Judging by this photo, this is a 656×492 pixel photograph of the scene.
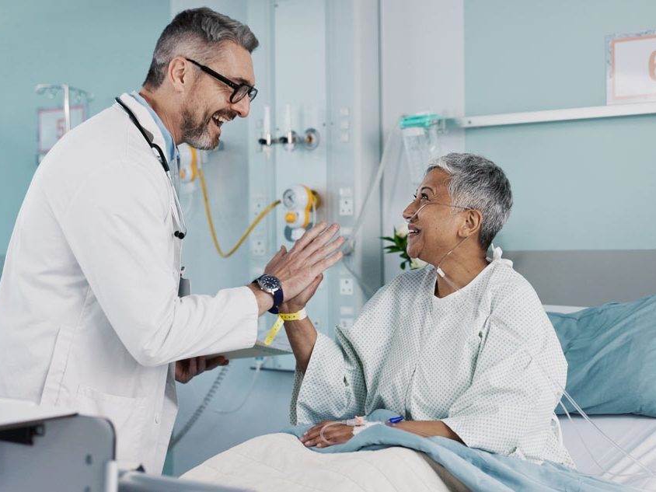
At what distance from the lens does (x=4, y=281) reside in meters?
1.47

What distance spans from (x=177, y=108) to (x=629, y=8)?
1.66 meters

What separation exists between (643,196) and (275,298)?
5.06ft

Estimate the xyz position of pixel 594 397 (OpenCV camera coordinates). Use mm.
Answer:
(699, 398, 2084)

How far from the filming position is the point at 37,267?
1414 millimetres

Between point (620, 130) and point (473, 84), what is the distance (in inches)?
21.2

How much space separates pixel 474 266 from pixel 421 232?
0.48ft

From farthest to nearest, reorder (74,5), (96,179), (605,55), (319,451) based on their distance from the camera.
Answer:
(74,5) → (605,55) → (319,451) → (96,179)

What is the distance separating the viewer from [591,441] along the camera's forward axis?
199 centimetres

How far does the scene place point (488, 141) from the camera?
278cm

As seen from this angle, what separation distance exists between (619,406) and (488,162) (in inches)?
29.0

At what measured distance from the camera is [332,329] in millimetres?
2924

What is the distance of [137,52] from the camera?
10.3ft

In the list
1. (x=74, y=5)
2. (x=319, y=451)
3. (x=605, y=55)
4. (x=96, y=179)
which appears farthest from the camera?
(x=74, y=5)

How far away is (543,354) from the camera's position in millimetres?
1672

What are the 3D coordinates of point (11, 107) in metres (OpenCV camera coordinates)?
(-1.22, -0.53, 3.04)

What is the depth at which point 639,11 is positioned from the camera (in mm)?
2522

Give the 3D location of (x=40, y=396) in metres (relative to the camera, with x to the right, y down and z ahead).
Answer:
(-0.52, 0.27, 1.43)

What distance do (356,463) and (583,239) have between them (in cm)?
152

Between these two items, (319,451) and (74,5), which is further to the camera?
(74,5)

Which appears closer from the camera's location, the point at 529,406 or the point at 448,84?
the point at 529,406

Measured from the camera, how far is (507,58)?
9.02 ft

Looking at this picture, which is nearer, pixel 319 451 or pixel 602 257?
pixel 319 451
